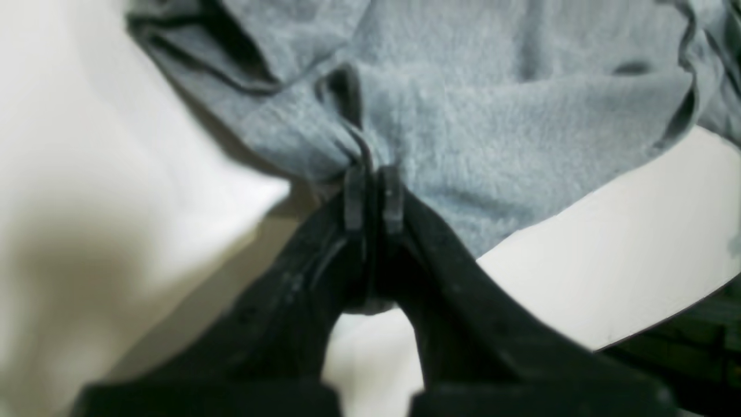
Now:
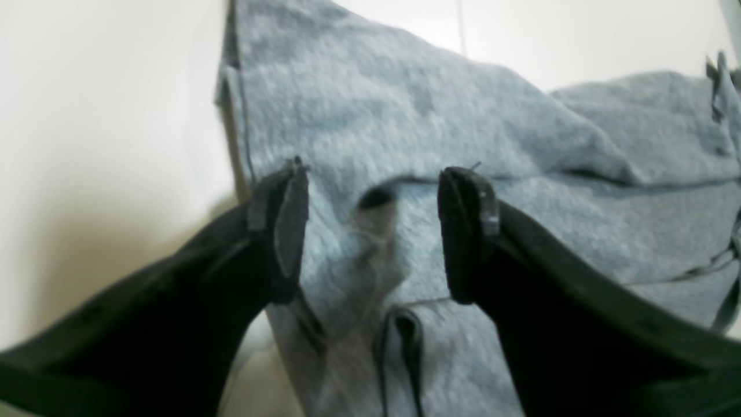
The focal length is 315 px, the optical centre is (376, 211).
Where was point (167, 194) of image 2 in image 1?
[110, 42]
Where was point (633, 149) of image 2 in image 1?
[607, 59]
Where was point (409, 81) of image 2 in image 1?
out of view
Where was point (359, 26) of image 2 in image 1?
out of view
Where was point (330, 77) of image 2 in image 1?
out of view
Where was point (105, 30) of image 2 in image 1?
out of view
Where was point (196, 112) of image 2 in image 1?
out of view
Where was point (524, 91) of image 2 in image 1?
out of view
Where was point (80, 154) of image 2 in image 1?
out of view
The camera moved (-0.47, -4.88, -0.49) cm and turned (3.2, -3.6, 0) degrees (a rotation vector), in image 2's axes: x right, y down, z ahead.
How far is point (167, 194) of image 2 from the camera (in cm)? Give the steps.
Match in image 1: (110, 42)
Lens distortion: small
With the camera's turn undone = (110, 42) rotated by (-3.2, 3.6, 0) degrees = (149, 71)
Disparity in y = 71 - 194 = -123 px
Pixels from centre = 71 - 211 = -140 px
Depth = (focal length · move down - pixels from centre · move ahead) / disparity = (315 · (-4.88) - (-140) · (-0.49)) / (-123) = (-1537.2 - 68.6) / (-123) = -1605.8 / (-123) = 13.1 cm
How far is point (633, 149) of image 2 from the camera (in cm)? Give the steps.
Match in image 1: (607, 59)
Lens distortion: small
With the camera's turn undone = (607, 59) rotated by (-3.2, 3.6, 0) degrees = (632, 73)
Disparity in y = 73 - 149 = -76 px
Pixels from centre = 73 - 211 = -138 px
Depth = (focal length · move down - pixels from centre · move ahead) / disparity = (315 · (-4.88) - (-138) · (-0.49)) / (-76) = (-1537.2 - 67.62) / (-76) = -1604.82 / (-76) = 21.1 cm
